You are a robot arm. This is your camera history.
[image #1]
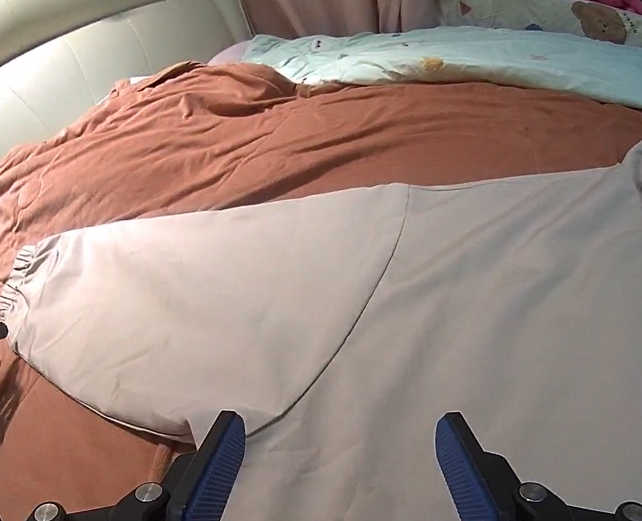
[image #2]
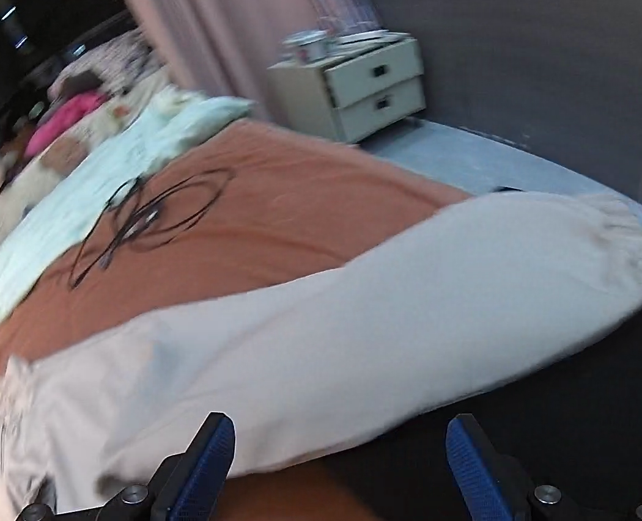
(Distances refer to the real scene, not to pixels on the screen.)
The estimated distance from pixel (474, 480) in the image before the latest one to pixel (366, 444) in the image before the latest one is 15.2cm.
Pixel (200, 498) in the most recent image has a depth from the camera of 7.6cm.
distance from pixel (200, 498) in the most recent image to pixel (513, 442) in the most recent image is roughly 16.1cm
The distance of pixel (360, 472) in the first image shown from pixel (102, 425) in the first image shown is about 24.2cm.
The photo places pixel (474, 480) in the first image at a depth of 7.5cm.
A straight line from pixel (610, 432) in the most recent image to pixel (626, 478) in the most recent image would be 3.1cm long.
